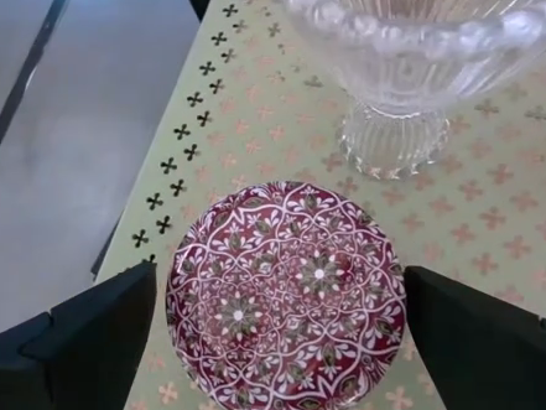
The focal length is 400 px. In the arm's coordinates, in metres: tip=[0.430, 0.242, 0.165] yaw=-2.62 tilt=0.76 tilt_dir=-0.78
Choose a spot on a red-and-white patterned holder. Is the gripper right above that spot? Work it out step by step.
Red-and-white patterned holder: pixel (284, 301)
Where the gripper would land: (277, 281)
Error right in the picture ≈ 0.004 m
Error up in the picture ≈ -0.008 m
Picture right, in the arm's axes = (cos(yaw), sin(yaw)) = (cos(-2.62), sin(-2.62)) = (-0.867, -0.498)
Picture up, in the arm's axes = (-sin(yaw), cos(yaw)) = (0.498, -0.867)
Move = error right × picture right + error up × picture up = 0.004 × (-0.867, -0.498) + (-0.008) × (0.498, -0.867) = (-0.007, 0.005) m
Goal = tip + move = (0.430, 0.242) + (-0.007, 0.005) = (0.423, 0.247) m
Length of the move = √((-0.007)² + 0.005²) = 0.009 m
Lined up (within 0.02 m)? 0.009 < 0.02, so yes
